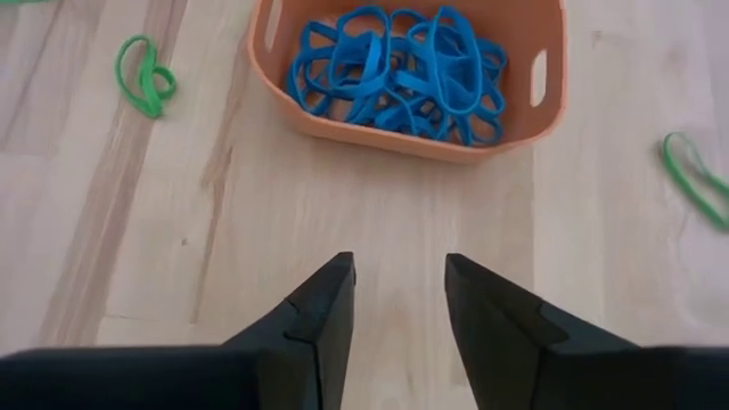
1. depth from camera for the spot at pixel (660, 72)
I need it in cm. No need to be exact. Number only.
27
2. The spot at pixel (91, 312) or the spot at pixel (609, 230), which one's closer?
spot at pixel (91, 312)
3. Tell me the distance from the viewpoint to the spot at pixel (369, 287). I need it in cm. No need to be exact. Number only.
21
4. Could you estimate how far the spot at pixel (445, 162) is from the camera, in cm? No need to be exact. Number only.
23
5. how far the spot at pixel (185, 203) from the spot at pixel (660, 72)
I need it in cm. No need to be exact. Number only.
34
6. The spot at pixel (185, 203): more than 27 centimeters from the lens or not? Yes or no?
no
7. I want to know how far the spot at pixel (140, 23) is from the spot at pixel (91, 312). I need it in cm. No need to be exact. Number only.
17
